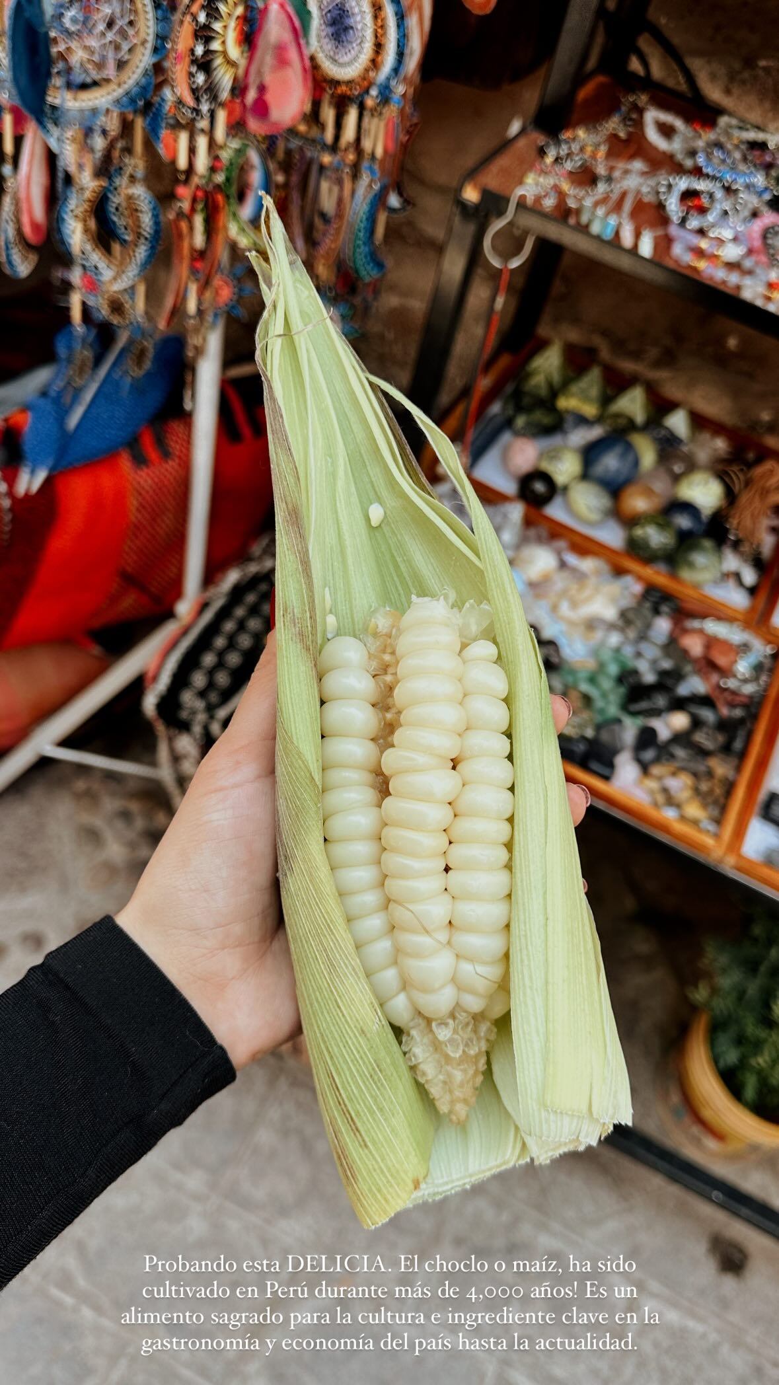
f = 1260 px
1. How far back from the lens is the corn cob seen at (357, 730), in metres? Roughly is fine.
Somewhere near 0.36 metres.
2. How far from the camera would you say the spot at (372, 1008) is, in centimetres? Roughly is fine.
Looks like 34 centimetres.
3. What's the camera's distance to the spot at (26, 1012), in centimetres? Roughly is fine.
Estimated at 36 centimetres.
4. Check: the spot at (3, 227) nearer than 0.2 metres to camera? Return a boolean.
false
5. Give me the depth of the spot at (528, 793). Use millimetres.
347 millimetres from the camera.
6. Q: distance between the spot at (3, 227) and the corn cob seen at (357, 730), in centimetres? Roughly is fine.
Roughly 24 centimetres in a straight line.
